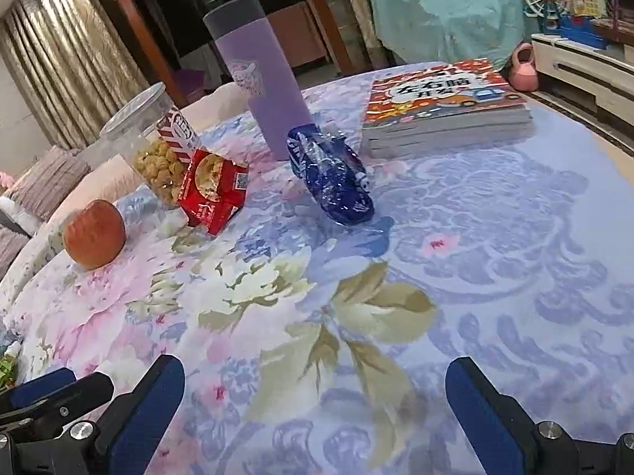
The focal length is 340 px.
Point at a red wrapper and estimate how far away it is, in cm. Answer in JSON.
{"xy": [214, 186], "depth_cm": 32.4}
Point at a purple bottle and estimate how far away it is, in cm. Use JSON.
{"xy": [241, 30], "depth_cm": 28.6}
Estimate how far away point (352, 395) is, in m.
0.15
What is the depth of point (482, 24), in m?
1.19
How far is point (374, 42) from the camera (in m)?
2.02
